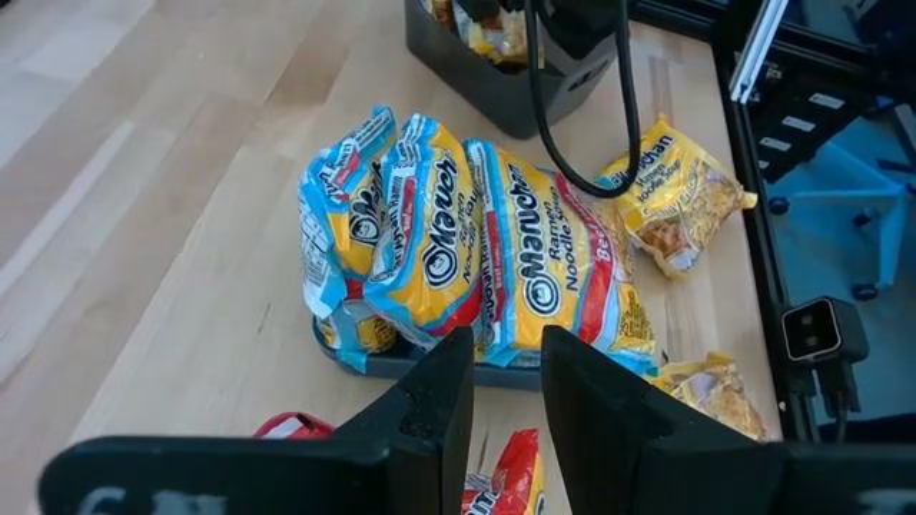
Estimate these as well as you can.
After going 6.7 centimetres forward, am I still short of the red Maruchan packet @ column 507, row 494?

No

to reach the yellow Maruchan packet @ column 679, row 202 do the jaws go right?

Yes

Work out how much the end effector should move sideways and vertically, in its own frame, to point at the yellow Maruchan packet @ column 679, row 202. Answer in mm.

Right: 177 millimetres, down: 32 millimetres

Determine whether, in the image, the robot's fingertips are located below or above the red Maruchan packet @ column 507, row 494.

Above

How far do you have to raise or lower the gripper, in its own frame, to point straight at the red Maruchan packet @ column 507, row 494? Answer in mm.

Down: 77 millimetres

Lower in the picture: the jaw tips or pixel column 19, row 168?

The jaw tips

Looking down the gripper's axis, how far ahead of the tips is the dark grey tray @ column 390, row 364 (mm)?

136 millimetres

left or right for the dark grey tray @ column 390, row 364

Left

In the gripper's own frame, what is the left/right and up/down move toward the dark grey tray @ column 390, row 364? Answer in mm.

Left: 53 millimetres, down: 91 millimetres

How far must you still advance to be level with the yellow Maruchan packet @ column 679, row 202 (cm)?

29.9 centimetres

